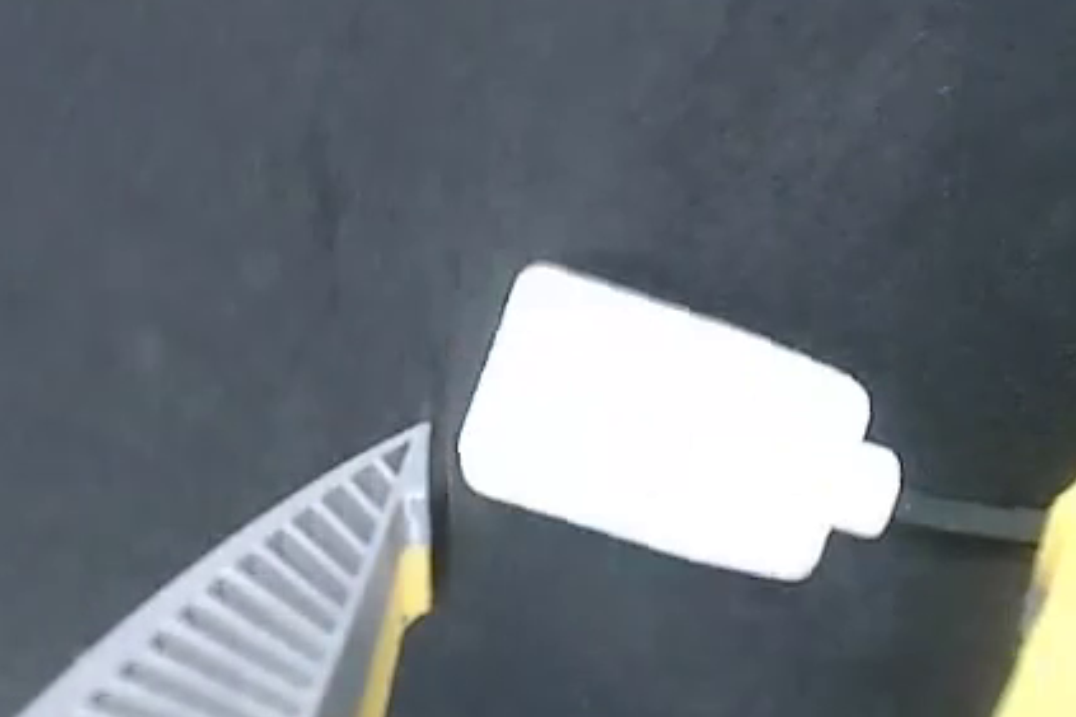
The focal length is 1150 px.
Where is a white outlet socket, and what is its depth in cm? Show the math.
Location: (667, 428)
Edges: (485, 368), (893, 504)
Apparent size = sqrt((893 - 485)^2 + (504 - 368)^2) = 430 px
True size: about 6.1 cm
Distance from the camera = focal length * true size / apparent size = 1150 * 6.1 / 430 = 16.3 cm
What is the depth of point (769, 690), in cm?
16.9
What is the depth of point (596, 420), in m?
0.164
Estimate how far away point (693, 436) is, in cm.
16.3
